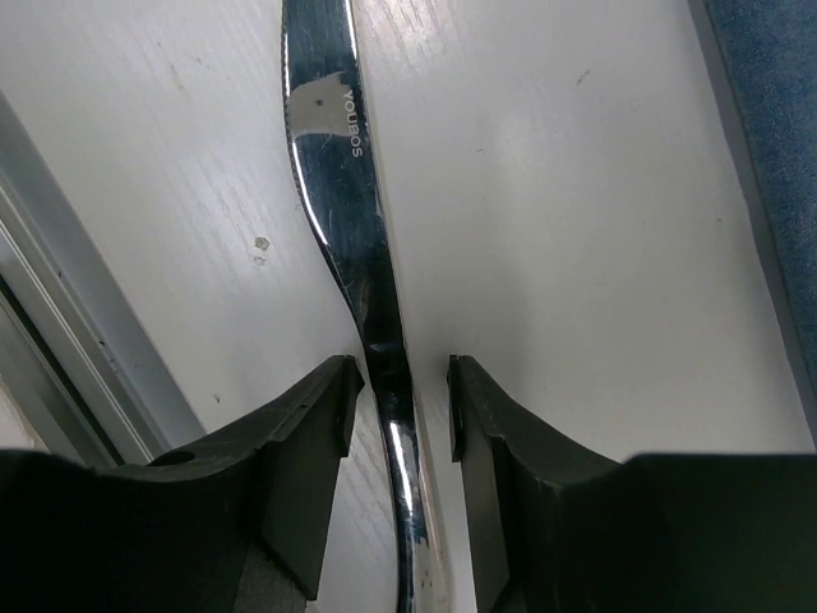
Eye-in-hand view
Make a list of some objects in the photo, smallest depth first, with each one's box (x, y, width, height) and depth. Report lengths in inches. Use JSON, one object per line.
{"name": "blue cloth", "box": [706, 0, 111, 388], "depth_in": 4.7}
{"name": "silver metal knife", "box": [282, 0, 167, 613], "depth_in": 5.1}
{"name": "gray metal frame", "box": [0, 93, 204, 371], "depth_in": 5.7}

